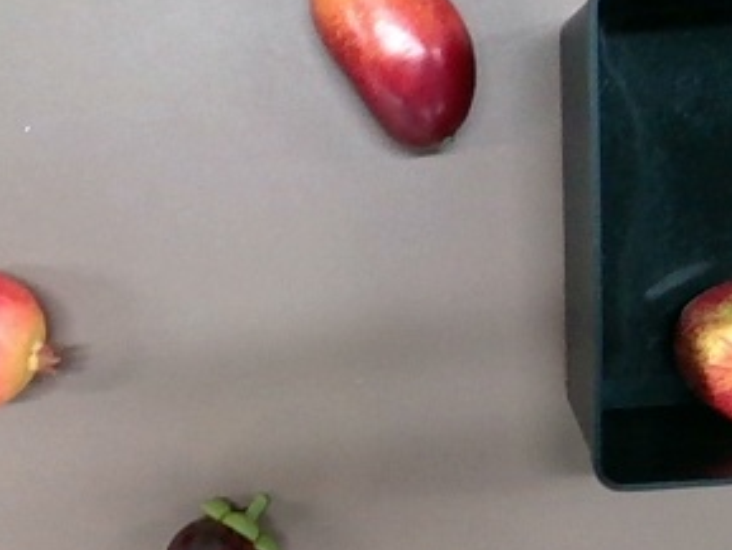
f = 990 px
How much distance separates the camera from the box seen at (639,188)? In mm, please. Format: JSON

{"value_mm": 568}

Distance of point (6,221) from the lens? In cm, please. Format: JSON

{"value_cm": 55.2}

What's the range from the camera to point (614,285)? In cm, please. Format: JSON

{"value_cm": 57.7}

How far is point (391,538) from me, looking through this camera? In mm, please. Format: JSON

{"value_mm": 597}

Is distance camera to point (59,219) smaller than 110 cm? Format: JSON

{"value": true}

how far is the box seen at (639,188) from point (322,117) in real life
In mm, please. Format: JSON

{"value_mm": 180}

